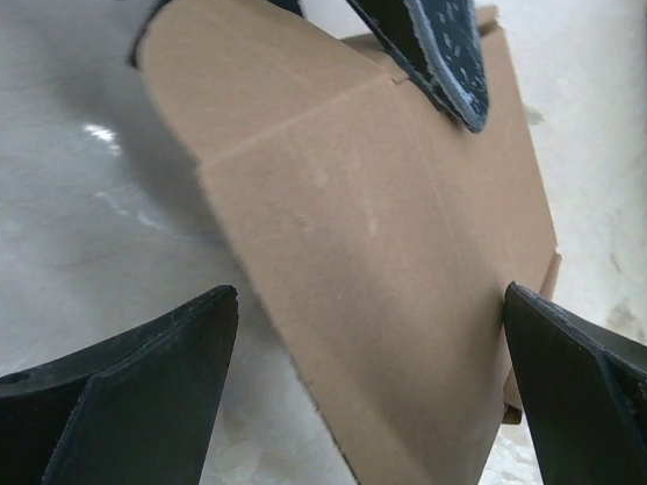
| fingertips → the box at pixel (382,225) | 2.0in. |
